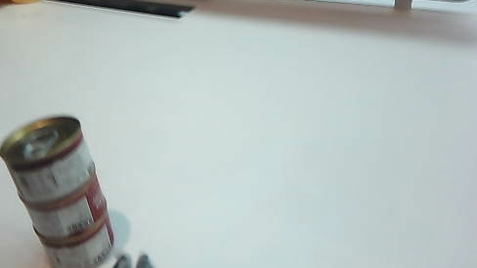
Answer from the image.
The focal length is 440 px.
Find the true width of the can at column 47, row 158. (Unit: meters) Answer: 0.049 meters
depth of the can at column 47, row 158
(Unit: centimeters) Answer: 27.5 centimeters
